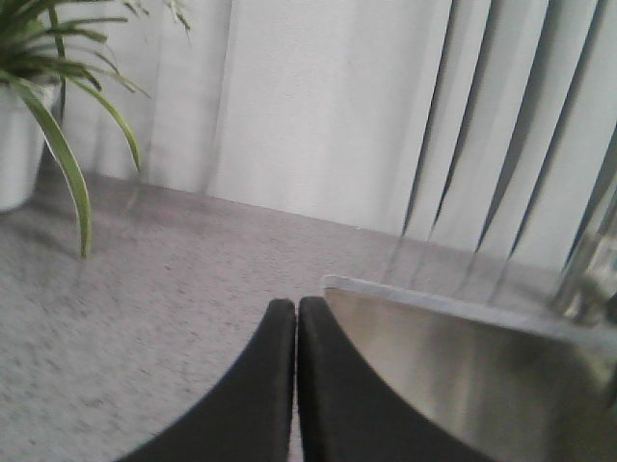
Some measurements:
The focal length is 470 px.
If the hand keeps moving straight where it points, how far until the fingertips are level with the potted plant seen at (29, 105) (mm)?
300mm

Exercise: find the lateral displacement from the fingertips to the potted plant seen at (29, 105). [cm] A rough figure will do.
Left by 21cm

